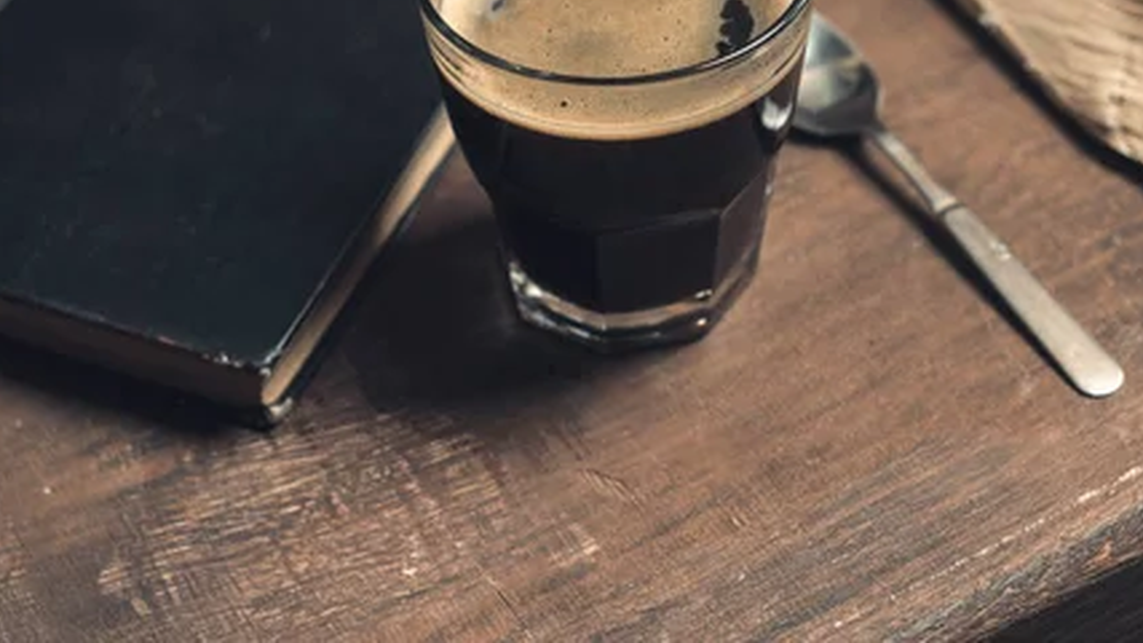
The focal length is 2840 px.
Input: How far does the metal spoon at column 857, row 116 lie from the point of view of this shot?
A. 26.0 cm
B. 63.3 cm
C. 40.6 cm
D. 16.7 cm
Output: B
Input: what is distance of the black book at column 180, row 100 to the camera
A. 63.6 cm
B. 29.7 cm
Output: A
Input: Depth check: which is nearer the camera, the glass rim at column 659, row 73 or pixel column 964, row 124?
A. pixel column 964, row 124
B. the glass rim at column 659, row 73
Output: B
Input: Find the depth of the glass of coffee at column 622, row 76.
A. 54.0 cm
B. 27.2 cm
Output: A
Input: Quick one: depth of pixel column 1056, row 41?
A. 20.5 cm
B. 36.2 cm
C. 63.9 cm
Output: C
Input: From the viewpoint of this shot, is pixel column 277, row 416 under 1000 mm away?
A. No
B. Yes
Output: B
